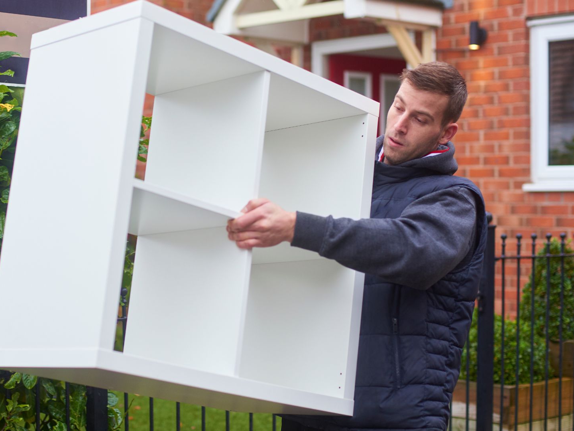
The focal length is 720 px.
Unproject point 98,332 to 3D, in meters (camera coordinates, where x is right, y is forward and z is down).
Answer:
(-0.34, 1.30, 0.21)

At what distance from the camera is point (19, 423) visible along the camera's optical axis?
2.02m

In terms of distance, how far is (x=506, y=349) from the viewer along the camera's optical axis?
480 cm

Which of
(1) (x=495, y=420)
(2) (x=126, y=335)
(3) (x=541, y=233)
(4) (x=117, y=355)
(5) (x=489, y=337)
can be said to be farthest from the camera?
(3) (x=541, y=233)

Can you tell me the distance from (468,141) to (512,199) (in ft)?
1.95

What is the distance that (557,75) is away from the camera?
231 inches

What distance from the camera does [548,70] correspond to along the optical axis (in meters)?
5.87

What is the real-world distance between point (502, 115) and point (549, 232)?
101cm

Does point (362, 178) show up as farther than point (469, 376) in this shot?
No

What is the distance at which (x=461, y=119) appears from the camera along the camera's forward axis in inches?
239

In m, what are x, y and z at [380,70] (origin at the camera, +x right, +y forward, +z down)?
(0.93, 7.25, -1.44)

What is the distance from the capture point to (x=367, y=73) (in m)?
7.15

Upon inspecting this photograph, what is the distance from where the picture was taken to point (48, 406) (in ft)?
7.06

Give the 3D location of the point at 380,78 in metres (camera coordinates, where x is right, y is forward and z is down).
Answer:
(0.93, 7.26, -1.36)

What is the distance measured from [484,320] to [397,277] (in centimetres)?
237

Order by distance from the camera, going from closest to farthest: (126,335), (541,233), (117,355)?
(117,355) < (126,335) < (541,233)

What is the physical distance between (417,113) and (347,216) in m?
0.33

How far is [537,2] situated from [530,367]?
2.94 metres

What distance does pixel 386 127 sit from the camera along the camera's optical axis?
199 cm

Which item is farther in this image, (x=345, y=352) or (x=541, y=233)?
(x=541, y=233)

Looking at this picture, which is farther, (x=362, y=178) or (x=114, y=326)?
(x=362, y=178)

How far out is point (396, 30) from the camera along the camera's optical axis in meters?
5.73

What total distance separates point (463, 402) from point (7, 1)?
12.3 feet
